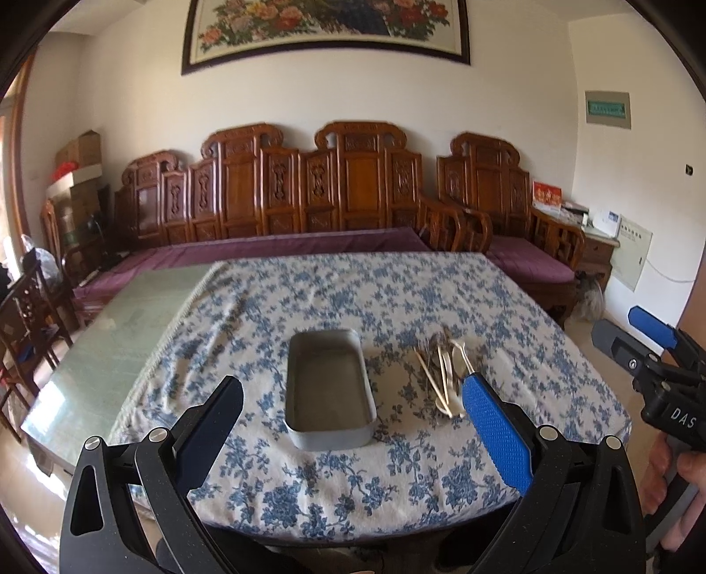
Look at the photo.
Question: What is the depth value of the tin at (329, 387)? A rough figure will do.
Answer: 437 mm

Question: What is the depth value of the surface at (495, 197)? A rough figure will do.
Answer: 1470 mm

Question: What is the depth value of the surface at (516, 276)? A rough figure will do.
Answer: 1052 mm

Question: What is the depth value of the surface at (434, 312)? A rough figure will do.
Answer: 626 mm

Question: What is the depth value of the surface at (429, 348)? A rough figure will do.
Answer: 518 mm

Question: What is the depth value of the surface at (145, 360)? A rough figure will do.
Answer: 460 mm

